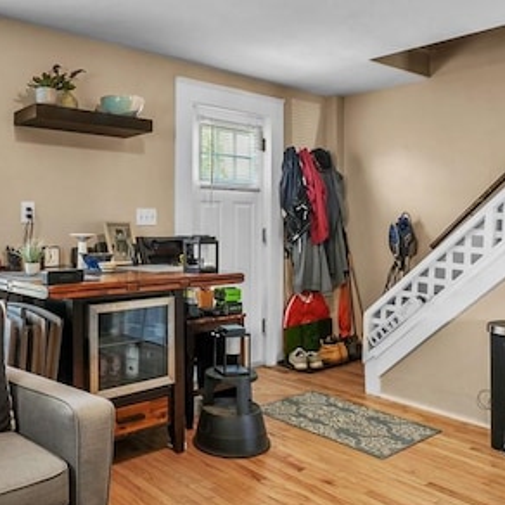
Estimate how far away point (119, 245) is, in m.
3.592
